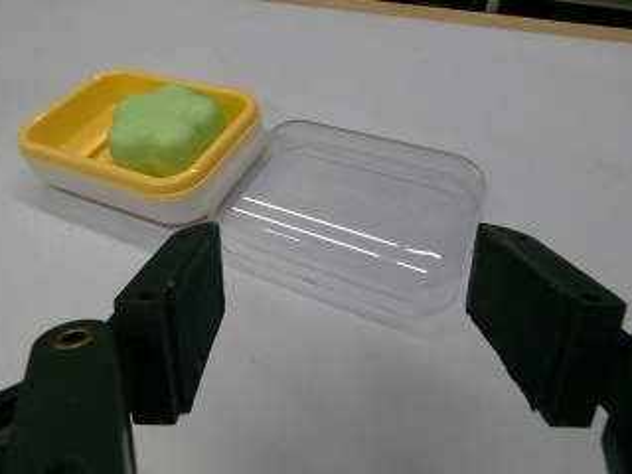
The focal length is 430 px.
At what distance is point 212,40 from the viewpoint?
39.2cm

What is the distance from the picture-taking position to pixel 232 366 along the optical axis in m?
0.18

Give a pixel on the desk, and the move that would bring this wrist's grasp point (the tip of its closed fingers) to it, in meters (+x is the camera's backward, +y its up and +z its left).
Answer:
(583, 127), offset (-0.166, 0.077, -0.166)

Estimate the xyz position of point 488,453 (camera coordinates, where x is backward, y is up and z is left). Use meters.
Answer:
(-0.157, -0.079, -0.063)

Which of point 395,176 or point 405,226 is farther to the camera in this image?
point 395,176

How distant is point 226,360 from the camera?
0.612 ft

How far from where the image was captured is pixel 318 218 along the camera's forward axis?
9.37 inches

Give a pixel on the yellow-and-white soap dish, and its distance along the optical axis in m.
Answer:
(60, 123), 0.267 m

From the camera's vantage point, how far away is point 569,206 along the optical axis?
0.23 meters

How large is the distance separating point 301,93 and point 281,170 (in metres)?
0.09

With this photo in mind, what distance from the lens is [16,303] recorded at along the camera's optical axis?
213 millimetres

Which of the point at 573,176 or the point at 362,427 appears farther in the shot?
the point at 573,176

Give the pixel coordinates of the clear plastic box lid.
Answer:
[356, 224]

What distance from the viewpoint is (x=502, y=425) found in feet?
0.54

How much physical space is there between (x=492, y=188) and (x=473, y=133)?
5.2 centimetres

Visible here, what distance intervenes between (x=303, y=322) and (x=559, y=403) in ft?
0.43

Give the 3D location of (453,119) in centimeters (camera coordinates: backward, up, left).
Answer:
(-29.1, 7.9, -9.3)

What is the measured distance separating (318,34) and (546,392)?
0.38 meters

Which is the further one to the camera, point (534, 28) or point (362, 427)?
point (534, 28)

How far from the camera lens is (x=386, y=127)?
11.37 inches
